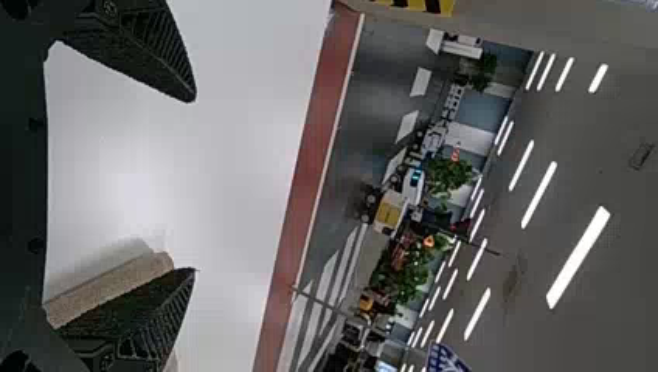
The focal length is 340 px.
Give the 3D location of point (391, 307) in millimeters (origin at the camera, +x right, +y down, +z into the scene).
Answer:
(1947, 3838, 10439)

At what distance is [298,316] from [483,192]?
9104mm

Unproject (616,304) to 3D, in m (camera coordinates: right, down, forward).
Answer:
(2.355, 0.985, 2.726)

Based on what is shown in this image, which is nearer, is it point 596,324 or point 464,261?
point 596,324

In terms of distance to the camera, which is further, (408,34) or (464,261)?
(464,261)

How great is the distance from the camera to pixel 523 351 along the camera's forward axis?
4.082 metres

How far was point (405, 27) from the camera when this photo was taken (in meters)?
4.411

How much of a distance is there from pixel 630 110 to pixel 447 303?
7916 millimetres

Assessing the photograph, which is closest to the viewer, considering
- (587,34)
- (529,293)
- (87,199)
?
(87,199)

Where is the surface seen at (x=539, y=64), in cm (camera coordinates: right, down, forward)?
(633.4, -363.6, 1004.5)

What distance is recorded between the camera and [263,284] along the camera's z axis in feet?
2.181

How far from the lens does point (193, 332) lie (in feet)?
1.622

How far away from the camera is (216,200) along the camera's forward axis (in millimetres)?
427

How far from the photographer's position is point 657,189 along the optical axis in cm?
277.5

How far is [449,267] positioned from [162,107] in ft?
43.451

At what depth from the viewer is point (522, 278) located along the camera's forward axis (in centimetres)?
510.1

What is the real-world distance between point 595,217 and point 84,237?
4.441 metres

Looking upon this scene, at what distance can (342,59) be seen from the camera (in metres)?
2.892

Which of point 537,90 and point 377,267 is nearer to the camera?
point 537,90

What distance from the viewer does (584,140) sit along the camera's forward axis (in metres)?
4.720

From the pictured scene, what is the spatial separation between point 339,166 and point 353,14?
65.57 inches

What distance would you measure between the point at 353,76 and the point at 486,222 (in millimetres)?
7656

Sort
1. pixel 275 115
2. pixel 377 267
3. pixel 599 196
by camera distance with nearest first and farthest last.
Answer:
1. pixel 275 115
2. pixel 599 196
3. pixel 377 267
